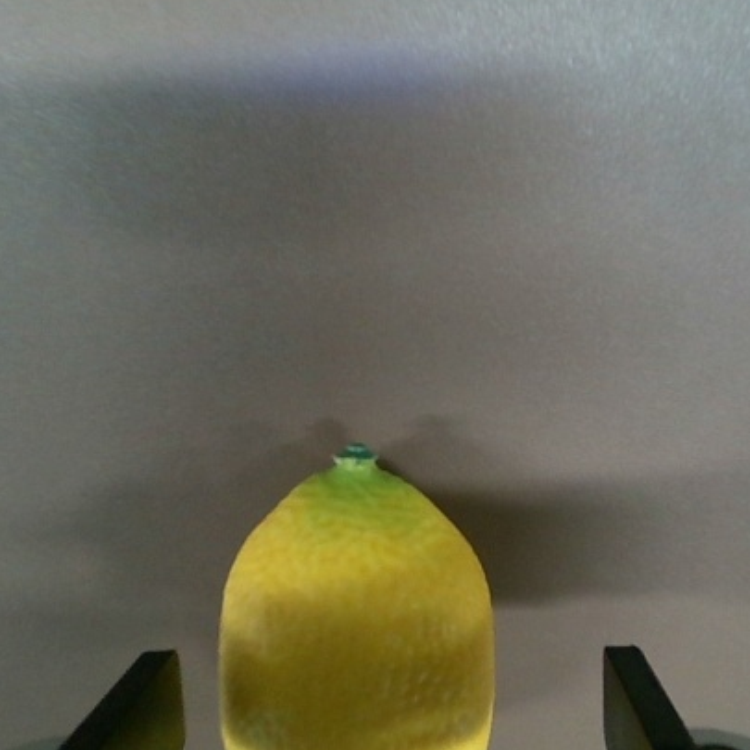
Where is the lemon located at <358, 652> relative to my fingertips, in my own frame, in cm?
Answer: 0.5 cm to the left, 1.7 cm up and 3.1 cm back, relative to the hand.
